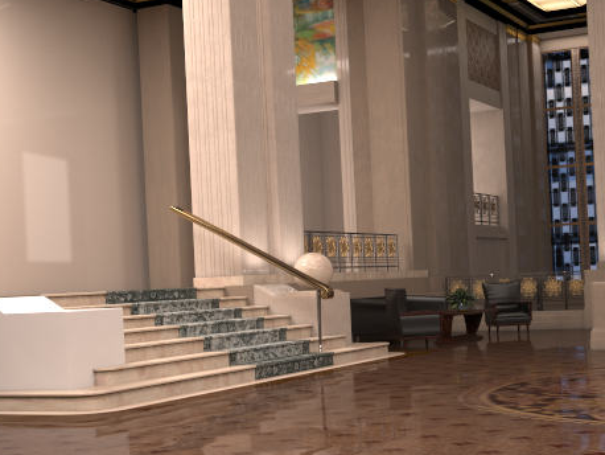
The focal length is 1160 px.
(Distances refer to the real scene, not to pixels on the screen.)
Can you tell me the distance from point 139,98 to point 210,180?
8.29 meters

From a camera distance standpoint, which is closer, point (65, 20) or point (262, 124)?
point (262, 124)

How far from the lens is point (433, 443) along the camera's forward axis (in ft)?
21.7

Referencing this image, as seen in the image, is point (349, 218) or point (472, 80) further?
point (472, 80)

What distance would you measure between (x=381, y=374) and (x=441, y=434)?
465cm

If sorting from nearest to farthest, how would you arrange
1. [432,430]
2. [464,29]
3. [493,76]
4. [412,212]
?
[432,430], [412,212], [464,29], [493,76]

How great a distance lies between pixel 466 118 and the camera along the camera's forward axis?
22724mm

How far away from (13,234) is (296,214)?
5693mm

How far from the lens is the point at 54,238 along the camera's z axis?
20270 mm

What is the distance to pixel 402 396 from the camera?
9413 millimetres

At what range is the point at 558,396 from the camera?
29.2ft

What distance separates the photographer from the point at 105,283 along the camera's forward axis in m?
21.4

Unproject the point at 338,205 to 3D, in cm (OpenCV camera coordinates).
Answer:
(93, -54, 2948)

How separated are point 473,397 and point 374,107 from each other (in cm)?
1162

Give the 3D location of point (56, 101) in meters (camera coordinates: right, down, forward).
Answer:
(-4.30, -2.20, 20.57)

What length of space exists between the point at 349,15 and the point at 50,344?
12.7 m

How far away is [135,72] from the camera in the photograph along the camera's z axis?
2273 centimetres

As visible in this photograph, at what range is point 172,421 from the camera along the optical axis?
843 cm

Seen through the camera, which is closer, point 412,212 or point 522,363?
point 522,363

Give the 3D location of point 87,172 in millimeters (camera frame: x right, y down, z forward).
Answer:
(-3876, -983, 21204)

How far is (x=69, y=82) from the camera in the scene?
20.9 meters

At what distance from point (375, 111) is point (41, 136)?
5.76m

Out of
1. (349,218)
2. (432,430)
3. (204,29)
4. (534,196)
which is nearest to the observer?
(432,430)
